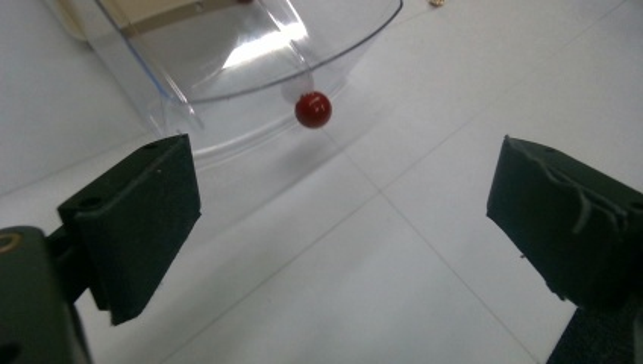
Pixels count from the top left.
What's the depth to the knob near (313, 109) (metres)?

roughly 0.149 meters

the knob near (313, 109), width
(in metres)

roughly 0.017 meters

